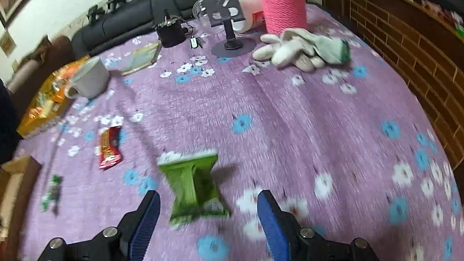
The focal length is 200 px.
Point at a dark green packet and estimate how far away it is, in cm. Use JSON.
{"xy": [195, 188], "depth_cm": 14.6}
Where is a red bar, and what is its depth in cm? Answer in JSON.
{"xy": [110, 148], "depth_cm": 23.2}
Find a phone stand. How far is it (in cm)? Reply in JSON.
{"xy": [225, 14], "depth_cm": 27.1}
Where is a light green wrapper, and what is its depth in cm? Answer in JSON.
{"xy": [52, 196], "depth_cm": 21.1}
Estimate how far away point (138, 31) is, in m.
1.162
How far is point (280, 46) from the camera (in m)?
0.227
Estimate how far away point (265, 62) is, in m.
0.259
